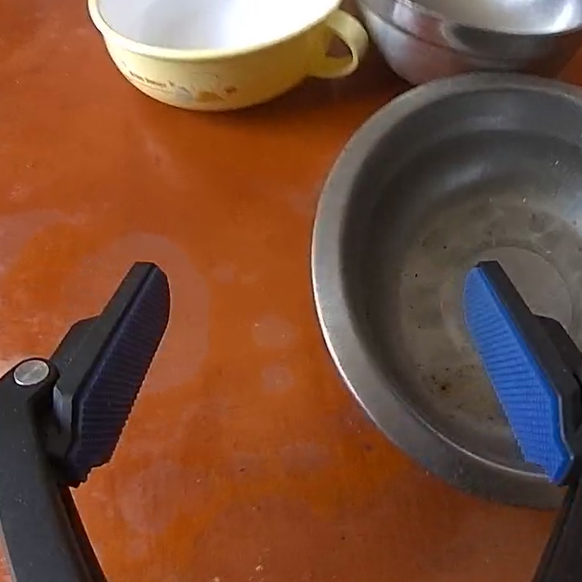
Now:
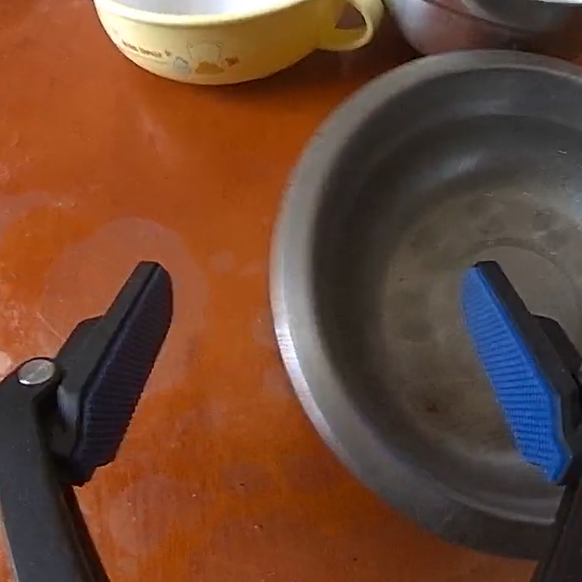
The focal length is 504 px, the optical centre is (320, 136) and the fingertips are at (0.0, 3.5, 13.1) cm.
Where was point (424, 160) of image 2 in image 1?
[433, 171]
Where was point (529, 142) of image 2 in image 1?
[524, 153]
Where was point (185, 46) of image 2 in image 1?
[187, 77]
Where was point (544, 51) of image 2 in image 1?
[531, 72]
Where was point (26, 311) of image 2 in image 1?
[45, 318]
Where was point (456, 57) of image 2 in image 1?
[456, 80]
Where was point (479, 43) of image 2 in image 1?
[465, 70]
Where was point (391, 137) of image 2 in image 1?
[404, 152]
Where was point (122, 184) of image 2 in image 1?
[131, 202]
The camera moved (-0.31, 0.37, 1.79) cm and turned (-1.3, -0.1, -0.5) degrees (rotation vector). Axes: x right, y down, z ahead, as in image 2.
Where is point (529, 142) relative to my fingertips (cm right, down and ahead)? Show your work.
In image 1: (524, 153)
Lens distortion: too large to triangulate
Depth ≈ 16.4 cm
Right of the camera ≈ 7.2 cm
Down from the camera ≈ 0.2 cm
Offset = (right, down, depth) − fingertips = (7.2, 0.2, 16.4) − (0.0, 3.5, 13.1) = (7.2, -3.3, 3.3) cm
Would closing now pinch that exact spot? no
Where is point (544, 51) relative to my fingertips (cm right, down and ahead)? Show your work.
In image 1: (531, 72)
Lens distortion: too large to triangulate
Depth ≈ 16.8 cm
Right of the camera ≈ 8.1 cm
Down from the camera ≈ -3.1 cm
Offset = (right, down, depth) − fingertips = (8.1, -3.1, 16.8) − (0.0, 3.5, 13.1) = (8.1, -6.6, 3.7) cm
Would closing now pinch that exact spot? no
